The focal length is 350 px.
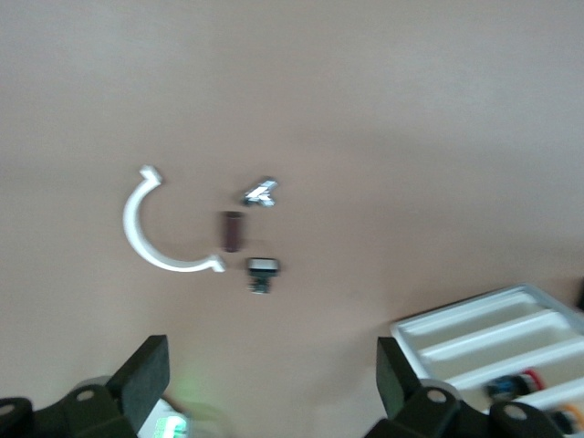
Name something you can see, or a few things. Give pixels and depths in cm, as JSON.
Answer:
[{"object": "red button", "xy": [527, 378], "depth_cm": 54.9}]

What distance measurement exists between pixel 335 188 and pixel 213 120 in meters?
0.215

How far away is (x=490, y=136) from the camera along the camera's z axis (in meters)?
0.574

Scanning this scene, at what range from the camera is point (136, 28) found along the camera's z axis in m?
0.461

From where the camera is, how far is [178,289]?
609 millimetres

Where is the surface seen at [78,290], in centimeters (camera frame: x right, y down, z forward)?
(-36.2, 11.4, 58.8)

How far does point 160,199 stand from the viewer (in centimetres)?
54.7

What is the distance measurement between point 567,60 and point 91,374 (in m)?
0.969

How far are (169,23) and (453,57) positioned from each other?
1.335 feet

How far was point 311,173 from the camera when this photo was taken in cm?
56.1

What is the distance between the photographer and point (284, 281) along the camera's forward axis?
0.627 m

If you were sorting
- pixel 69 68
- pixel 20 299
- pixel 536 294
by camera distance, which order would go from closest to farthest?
pixel 69 68 < pixel 20 299 < pixel 536 294

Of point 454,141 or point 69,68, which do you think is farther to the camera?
point 454,141

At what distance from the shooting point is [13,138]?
1.612 feet

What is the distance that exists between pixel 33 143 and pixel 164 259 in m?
0.247

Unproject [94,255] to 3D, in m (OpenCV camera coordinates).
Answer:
(-0.324, 0.052, 0.568)

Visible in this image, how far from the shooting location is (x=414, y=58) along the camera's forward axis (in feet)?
1.693

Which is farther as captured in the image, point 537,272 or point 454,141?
point 537,272
